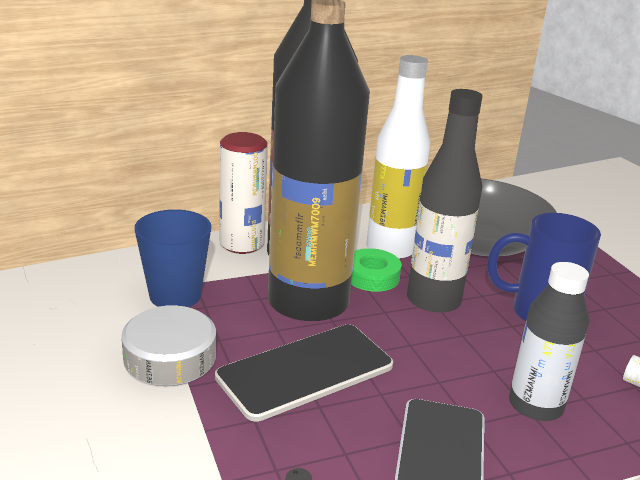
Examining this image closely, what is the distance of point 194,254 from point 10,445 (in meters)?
0.24

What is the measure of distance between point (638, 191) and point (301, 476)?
764 mm

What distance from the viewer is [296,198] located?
733 mm

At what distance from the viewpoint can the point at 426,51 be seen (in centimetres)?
127.8

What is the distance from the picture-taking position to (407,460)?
0.62 m

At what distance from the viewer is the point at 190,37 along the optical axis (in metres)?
1.08

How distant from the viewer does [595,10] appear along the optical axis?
378.4cm

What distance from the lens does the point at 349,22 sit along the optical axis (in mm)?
1185

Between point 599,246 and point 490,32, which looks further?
point 490,32

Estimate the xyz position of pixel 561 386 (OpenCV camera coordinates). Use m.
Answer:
(0.208, 0.126, 0.668)

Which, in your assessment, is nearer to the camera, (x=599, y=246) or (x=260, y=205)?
(x=260, y=205)

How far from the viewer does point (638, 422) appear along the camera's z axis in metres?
0.69

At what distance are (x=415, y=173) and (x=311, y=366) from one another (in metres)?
0.27

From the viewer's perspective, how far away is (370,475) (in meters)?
0.61

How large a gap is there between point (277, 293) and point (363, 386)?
144 millimetres

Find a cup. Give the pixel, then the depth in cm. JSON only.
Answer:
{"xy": [173, 262], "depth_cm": 76.1}

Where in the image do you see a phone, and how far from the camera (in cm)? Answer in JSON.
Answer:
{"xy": [301, 371], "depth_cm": 71.1}

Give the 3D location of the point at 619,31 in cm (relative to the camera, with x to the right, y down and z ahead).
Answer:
(143.2, -99.7, 371.4)

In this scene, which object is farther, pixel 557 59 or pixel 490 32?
pixel 557 59
